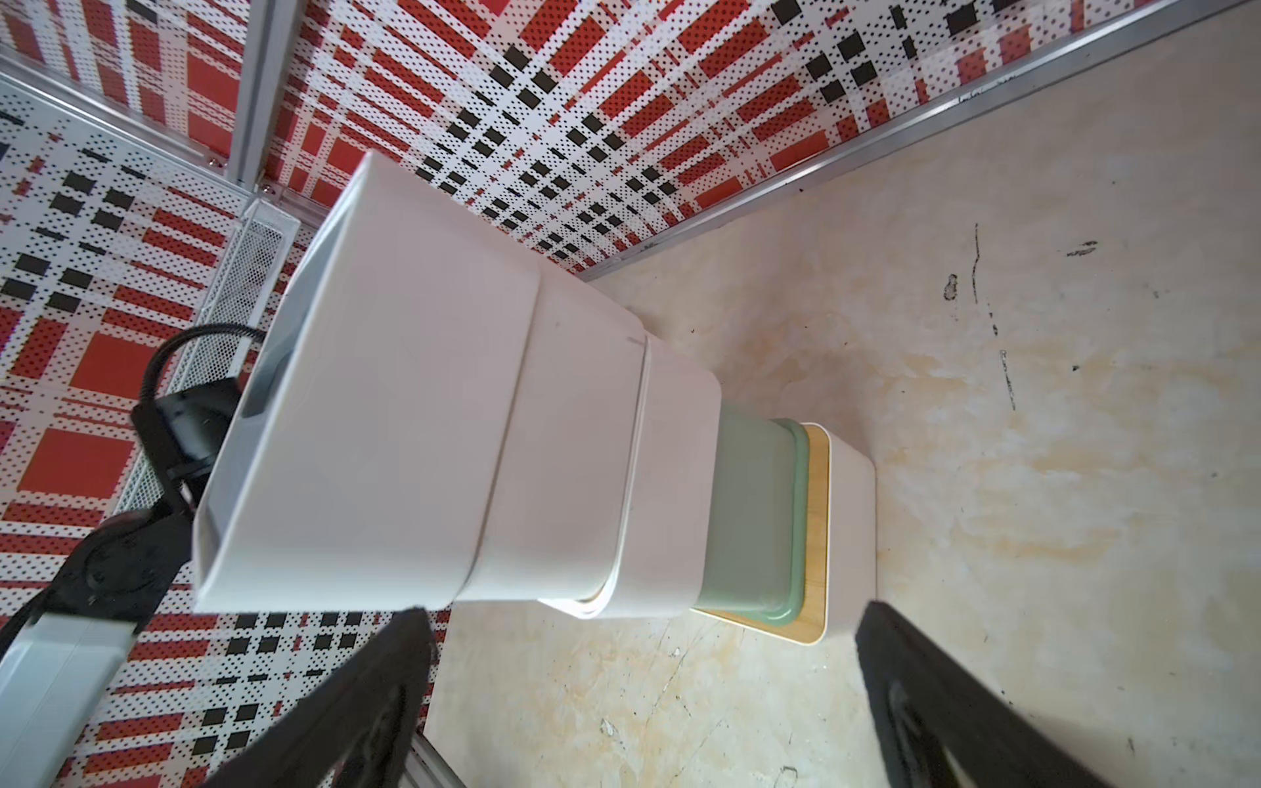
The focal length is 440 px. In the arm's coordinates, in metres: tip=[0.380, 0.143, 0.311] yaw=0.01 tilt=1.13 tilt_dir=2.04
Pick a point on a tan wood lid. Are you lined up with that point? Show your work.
Tan wood lid: pixel (820, 533)
Going straight down, the gripper lands at: (951, 639)
Error right in the image ≈ -0.035 m
Error up in the image ≈ 0.054 m
Image right, in the arm's axes = (cos(yaw), sin(yaw)) = (cos(0.01), sin(0.01)) = (1.000, 0.010)
Image up, in the arm's axes = (-sin(yaw), cos(yaw)) = (-0.010, 1.000)
Move = error right × image right + error up × image up = -0.035 × (1.000, 0.010) + 0.054 × (-0.010, 1.000) = (-0.036, 0.054) m
Target = tip + move = (0.380, 0.143) + (-0.036, 0.054) = (0.344, 0.197) m
Distance to move = √((-0.036)² + 0.054²) = 0.065 m
Lined up (within 0.02 m)? 0.065 ≥ 0.02, so no
